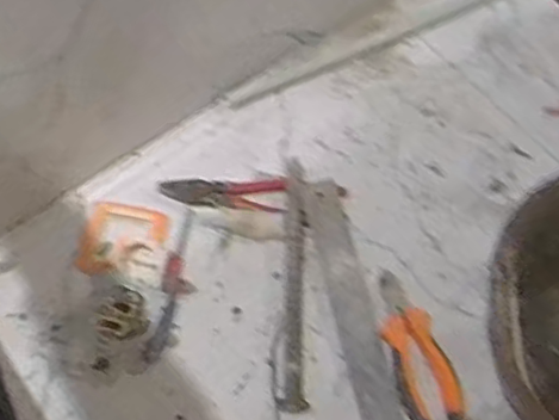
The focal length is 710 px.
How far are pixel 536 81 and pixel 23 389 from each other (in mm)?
645

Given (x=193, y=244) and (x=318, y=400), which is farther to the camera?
(x=193, y=244)

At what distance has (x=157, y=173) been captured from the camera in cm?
76.4

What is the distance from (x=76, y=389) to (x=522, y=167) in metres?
0.511

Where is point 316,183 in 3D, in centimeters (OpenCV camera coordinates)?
(3.9, -2.8, 75.4)

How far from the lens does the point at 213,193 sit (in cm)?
74.2

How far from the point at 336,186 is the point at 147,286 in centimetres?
22.5

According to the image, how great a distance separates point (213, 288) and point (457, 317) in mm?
237

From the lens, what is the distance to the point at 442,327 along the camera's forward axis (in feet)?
2.240

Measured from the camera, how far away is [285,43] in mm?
811

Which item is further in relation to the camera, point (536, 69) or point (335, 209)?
point (536, 69)

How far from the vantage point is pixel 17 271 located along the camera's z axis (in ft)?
2.340

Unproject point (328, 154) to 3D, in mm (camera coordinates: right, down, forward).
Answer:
(53, -60, 777)

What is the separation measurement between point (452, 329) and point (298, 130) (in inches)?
10.57

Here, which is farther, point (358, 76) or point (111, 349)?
point (358, 76)

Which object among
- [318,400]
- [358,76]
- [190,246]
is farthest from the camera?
[358,76]

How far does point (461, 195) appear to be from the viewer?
2.500 feet

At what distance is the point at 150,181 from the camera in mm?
759

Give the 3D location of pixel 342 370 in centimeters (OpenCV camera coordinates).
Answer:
(5.9, 14.9, 66.4)

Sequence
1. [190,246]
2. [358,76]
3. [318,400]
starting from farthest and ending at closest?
1. [358,76]
2. [190,246]
3. [318,400]

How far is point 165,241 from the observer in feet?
2.368

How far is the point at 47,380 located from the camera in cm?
66.2

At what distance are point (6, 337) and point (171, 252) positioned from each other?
177 millimetres
